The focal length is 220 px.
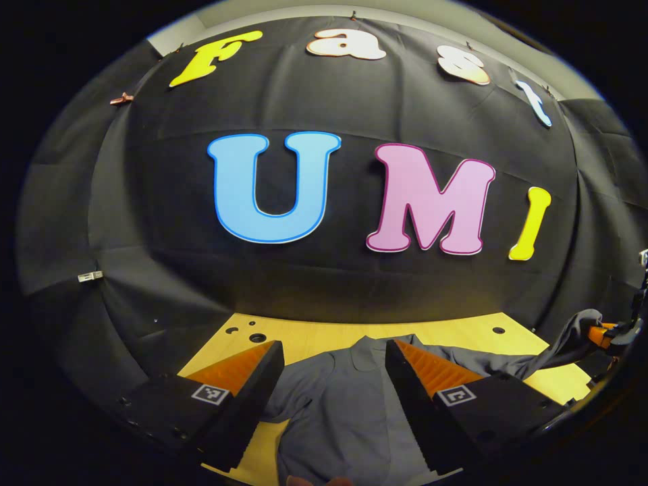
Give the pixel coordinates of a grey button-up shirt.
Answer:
(337, 412)

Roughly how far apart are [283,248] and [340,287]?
20.5 cm

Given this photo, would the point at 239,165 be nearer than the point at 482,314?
Yes

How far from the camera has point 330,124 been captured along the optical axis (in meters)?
0.455

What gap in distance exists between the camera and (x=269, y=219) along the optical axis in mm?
528

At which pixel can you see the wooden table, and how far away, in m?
(445, 331), 0.585 m

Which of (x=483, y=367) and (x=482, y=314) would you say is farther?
(x=482, y=314)

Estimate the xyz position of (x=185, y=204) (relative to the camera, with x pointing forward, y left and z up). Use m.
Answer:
(0.520, 0.396, 0.127)

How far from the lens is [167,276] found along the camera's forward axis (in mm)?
606

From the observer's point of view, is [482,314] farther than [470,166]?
Yes

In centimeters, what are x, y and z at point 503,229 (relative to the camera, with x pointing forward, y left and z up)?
(48.5, -53.7, 4.9)

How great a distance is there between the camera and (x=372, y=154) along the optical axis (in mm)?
471

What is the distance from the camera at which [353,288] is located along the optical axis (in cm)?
60.6

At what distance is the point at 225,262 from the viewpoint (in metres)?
0.590

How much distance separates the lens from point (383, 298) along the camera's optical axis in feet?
2.014

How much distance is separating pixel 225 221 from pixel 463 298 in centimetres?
76.9

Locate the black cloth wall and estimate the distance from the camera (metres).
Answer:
[337, 270], 0.584 metres

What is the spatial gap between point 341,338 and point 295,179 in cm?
53.3

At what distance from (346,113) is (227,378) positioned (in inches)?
22.89

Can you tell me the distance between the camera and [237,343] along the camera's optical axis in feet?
1.831
